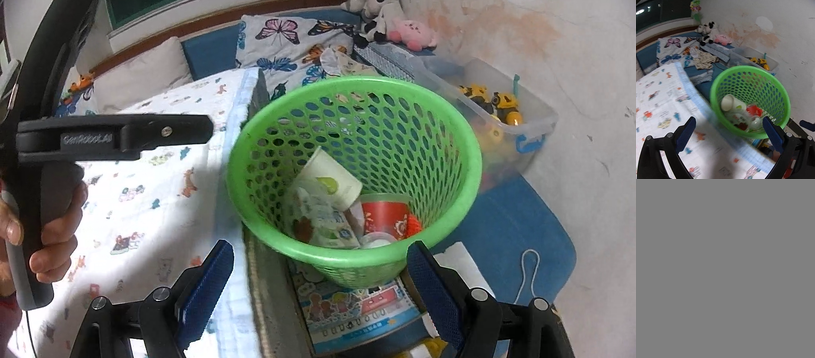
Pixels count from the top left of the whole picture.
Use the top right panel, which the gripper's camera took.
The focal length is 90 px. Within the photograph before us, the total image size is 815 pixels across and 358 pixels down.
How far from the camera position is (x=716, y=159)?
0.142 metres

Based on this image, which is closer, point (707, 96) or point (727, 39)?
point (707, 96)

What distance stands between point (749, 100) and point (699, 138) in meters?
0.343

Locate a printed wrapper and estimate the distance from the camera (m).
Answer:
(740,118), 0.271 m

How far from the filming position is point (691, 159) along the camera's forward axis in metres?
0.133

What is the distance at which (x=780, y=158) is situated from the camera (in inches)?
1.44

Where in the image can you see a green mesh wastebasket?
(781, 87)

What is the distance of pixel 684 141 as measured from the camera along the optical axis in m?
0.071

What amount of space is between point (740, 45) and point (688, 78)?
85.6 centimetres

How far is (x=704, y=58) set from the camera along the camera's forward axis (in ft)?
3.026

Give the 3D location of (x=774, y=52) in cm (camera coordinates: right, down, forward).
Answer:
(47.6, -37.6, 68.3)

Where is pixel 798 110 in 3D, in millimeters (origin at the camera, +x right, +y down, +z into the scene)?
(837, 227, 685)

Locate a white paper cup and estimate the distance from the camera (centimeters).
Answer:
(731,103), 30.2 centimeters

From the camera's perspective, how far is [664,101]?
22.8 centimetres

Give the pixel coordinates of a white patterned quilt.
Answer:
(652, 103)

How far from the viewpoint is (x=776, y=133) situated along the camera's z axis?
0.225 feet

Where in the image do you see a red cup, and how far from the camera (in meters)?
(754, 109), 0.367 meters

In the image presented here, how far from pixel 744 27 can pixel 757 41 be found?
228 millimetres

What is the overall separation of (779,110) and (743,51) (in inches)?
31.99

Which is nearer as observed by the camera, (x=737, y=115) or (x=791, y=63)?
(x=737, y=115)

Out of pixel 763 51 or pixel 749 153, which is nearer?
pixel 749 153

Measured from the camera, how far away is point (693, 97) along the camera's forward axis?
0.254 metres
